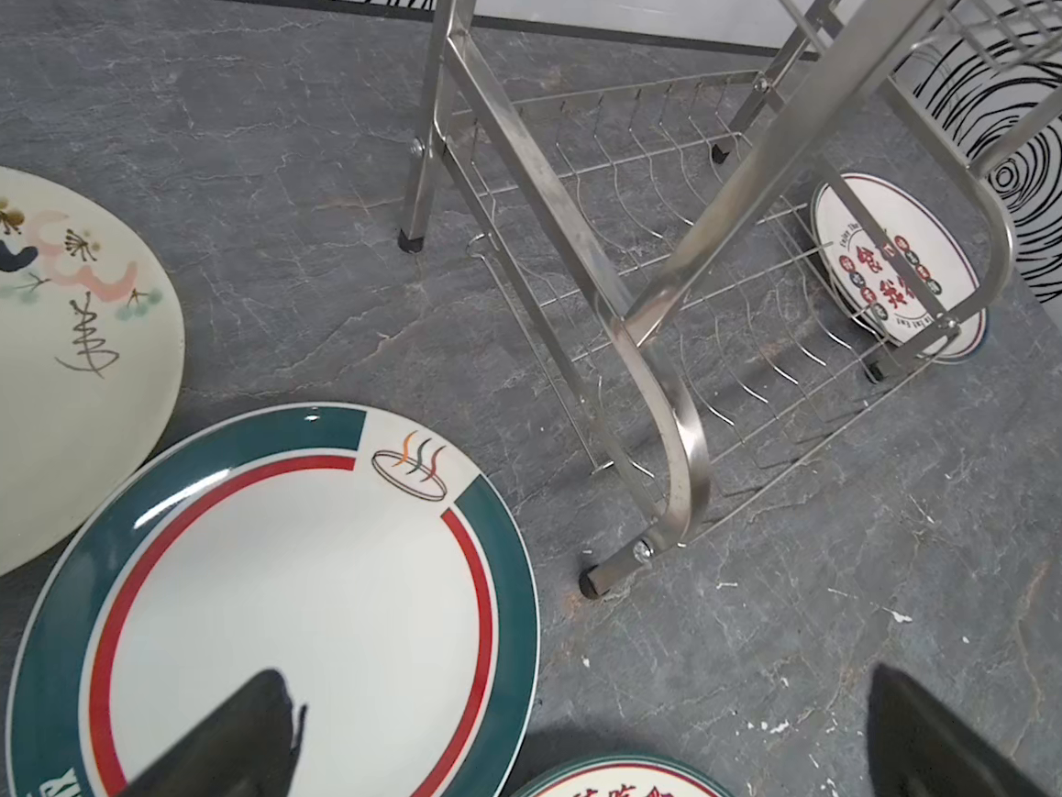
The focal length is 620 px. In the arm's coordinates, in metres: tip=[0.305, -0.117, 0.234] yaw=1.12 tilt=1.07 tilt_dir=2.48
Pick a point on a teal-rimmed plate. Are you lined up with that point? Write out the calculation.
Teal-rimmed plate: at (299, 587)
Where the gripper would land, going straight down: (393, 742)
Error right in the image: about -0.051 m
Error up in the image: about 0.057 m
Image right, in the arm's axes = (cos(yaw), sin(yaw)) = (cos(1.12), sin(1.12)) = (0.436, 0.900)
Image up, in the arm's axes = (-sin(yaw), cos(yaw)) = (-0.900, 0.436)
Move = error right * image right + error up * image up = -0.051 * (0.436, 0.900) + 0.057 * (-0.900, 0.436) = (-0.074, -0.021) m
Goal = tip + move = (0.305, -0.117) + (-0.074, -0.021) = (0.231, -0.138) m
Distance to move = sqrt((-0.074)^2 + (-0.021)^2) = 0.077 m
Lined up (within 0.02 m)? 0.077 >= 0.02, so no
